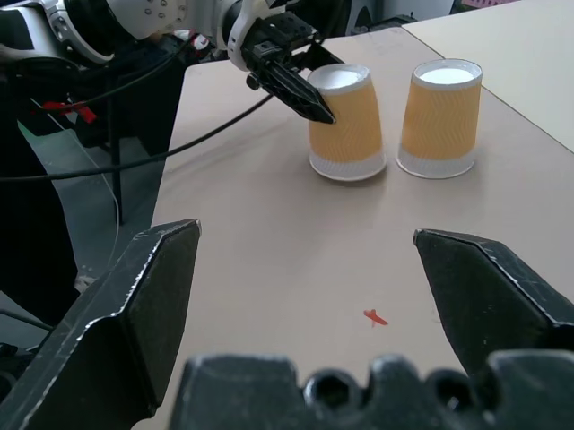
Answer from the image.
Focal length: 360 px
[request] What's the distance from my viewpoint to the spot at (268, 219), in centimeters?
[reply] 31.9cm
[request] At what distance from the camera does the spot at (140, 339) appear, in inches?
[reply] 2.4in
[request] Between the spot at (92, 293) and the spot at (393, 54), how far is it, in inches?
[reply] 23.6in
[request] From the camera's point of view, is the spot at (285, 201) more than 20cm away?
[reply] Yep
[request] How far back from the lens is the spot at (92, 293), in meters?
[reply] 0.061m
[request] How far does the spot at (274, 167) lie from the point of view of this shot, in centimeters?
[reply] 37.6cm
